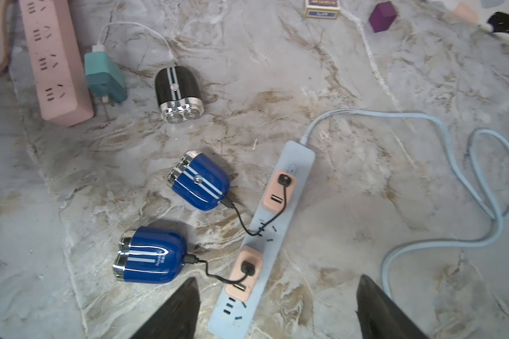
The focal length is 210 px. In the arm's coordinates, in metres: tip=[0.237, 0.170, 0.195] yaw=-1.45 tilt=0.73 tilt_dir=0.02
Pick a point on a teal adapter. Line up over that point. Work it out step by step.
Teal adapter: at (104, 76)
Going straight down, the gripper lands at: (268, 251)
Gap right in the picture ≈ -0.208 m
Gap up in the picture ≈ 0.194 m
Picture right, in the arm's axes = (cos(yaw), sin(yaw)) = (cos(-1.45), sin(-1.45)) = (0.121, -0.993)
Picture up, in the arm's axes = (-sin(yaw), cos(yaw)) = (0.993, 0.121)
Move = gap right * picture right + gap up * picture up = -0.208 * (0.121, -0.993) + 0.194 * (0.993, 0.121) = (0.167, 0.230) m
New position = tip + move = (0.237, 0.170) + (0.167, 0.230) = (0.404, 0.400) m
Distance to move = sqrt(0.167^2 + 0.230^2) = 0.284 m
Lined up to begin with (within 0.02 m)? 0.284 >= 0.02, so no
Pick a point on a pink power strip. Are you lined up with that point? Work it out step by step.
Pink power strip: at (55, 58)
Going straight down, the gripper lands at: (268, 251)
Gap right in the picture ≈ -0.278 m
Gap up in the picture ≈ 0.219 m
Picture right, in the arm's axes = (cos(yaw), sin(yaw)) = (cos(-1.45), sin(-1.45)) = (0.121, -0.993)
Picture up, in the arm's axes = (-sin(yaw), cos(yaw)) = (0.993, 0.121)
Move = gap right * picture right + gap up * picture up = -0.278 * (0.121, -0.993) + 0.219 * (0.993, 0.121) = (0.184, 0.303) m
New position = tip + move = (0.237, 0.170) + (0.184, 0.303) = (0.421, 0.473) m
Distance to move = sqrt(0.184^2 + 0.303^2) = 0.354 m
Lined up (within 0.02 m)? 0.354 >= 0.02, so no
